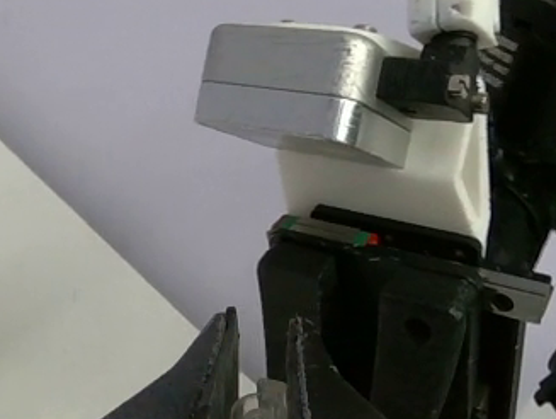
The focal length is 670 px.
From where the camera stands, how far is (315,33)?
14.4 centimetres

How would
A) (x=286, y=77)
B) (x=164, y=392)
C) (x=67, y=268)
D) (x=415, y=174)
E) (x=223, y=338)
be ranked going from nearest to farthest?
(x=164, y=392) → (x=223, y=338) → (x=286, y=77) → (x=415, y=174) → (x=67, y=268)

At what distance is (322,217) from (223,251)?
26.69 inches

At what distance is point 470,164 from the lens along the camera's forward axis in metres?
0.165

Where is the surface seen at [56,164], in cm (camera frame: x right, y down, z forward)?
(-28.7, -5.8, 87.8)

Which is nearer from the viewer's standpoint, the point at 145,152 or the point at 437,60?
the point at 437,60

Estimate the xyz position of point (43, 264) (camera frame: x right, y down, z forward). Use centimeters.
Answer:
(-25.4, 6.0, 72.2)

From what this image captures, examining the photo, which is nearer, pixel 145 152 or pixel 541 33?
pixel 541 33

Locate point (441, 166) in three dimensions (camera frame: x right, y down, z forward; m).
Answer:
(0.040, -0.011, 0.163)

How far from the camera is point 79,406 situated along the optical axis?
61.8 cm

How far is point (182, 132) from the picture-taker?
0.831m

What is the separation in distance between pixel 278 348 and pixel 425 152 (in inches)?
2.73

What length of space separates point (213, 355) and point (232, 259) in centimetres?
75.4

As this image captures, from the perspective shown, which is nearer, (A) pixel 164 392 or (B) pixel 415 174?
(A) pixel 164 392

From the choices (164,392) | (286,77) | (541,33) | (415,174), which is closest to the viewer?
(164,392)

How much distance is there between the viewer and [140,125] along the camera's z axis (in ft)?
2.755

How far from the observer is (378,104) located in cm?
14.6

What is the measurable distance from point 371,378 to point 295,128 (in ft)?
0.268

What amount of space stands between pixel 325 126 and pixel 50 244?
676mm

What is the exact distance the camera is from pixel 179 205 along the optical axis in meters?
0.859

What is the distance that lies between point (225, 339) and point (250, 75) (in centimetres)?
6.0

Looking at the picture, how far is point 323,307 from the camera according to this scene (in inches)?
7.01

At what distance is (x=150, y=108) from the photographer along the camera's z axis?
0.831 meters
